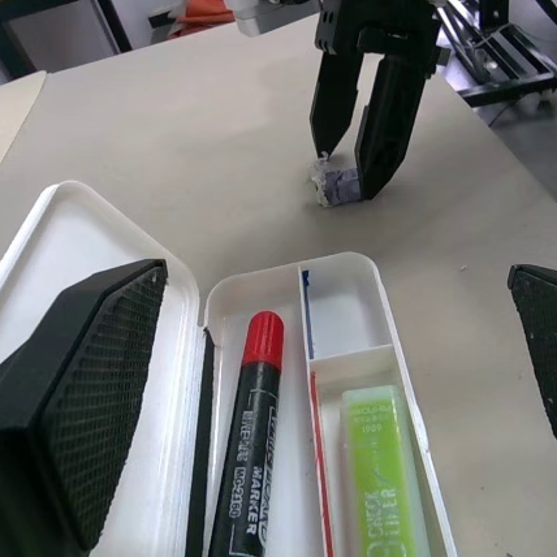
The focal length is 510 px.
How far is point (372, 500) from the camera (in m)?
0.163
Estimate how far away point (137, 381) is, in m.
0.087
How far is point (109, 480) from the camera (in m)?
0.074
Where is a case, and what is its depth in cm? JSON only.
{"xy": [99, 234], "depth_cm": 20.7}
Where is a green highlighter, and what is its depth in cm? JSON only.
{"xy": [385, 499], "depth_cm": 16.3}
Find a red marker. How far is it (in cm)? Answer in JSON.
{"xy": [241, 523], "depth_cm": 16.7}
